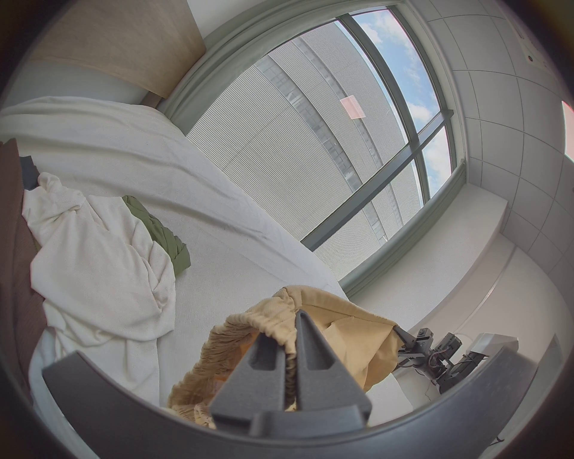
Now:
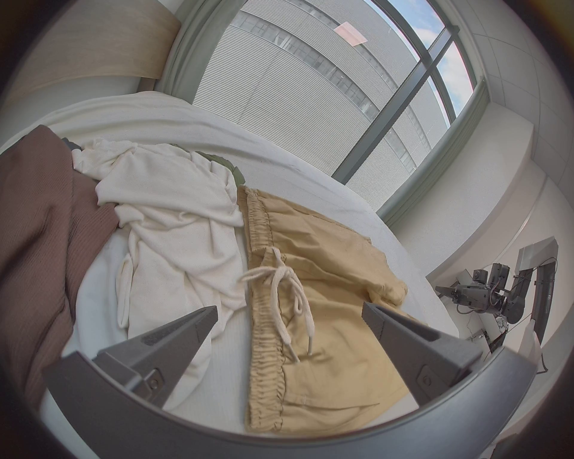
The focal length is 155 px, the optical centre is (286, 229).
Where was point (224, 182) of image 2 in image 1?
[156, 280]
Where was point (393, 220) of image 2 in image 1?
[355, 290]
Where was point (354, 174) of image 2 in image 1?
[325, 242]
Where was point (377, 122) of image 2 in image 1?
[358, 194]
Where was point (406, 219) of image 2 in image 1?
[368, 290]
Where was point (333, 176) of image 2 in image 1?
[302, 240]
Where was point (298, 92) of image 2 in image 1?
[289, 153]
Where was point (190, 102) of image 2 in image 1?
[184, 133]
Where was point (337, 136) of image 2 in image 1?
[316, 203]
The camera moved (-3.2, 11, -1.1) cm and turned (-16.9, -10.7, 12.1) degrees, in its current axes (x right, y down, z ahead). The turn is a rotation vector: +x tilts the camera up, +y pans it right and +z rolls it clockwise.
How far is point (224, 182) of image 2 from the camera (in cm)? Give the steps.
In image 1: (156, 280)
Lens distortion: too large to triangulate
Estimated depth ≈ 21.1 cm
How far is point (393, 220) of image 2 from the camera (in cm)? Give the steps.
In image 1: (355, 290)
Lens distortion: too large to triangulate
Estimated depth ≈ 167.8 cm
